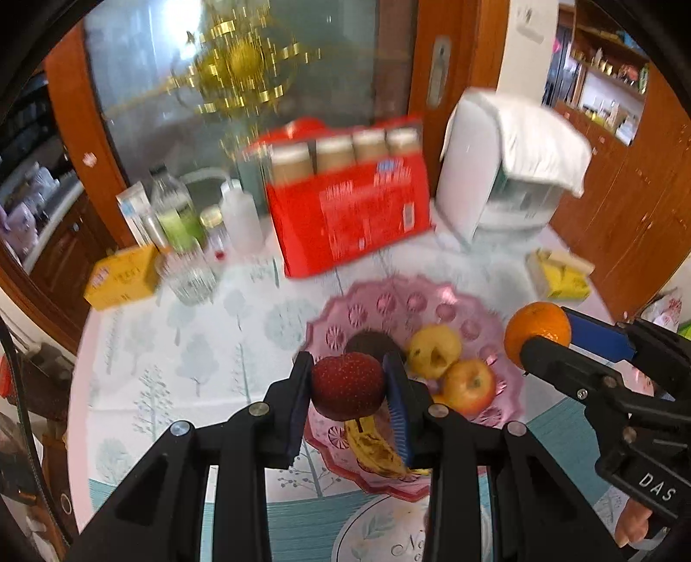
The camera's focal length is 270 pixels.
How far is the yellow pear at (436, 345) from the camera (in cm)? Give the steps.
Physical span ≈ 7.0 cm
Edge pixels: (412, 370), (453, 329)
Apparent span = sqrt((453 - 412)^2 + (370 - 329)^2) = 58 px
Distance from the camera = focal length * physical span / apparent span = 270 * 7.0 / 58 = 32.6 cm
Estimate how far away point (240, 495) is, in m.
0.045
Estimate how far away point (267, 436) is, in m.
0.071
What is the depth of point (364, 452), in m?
0.224
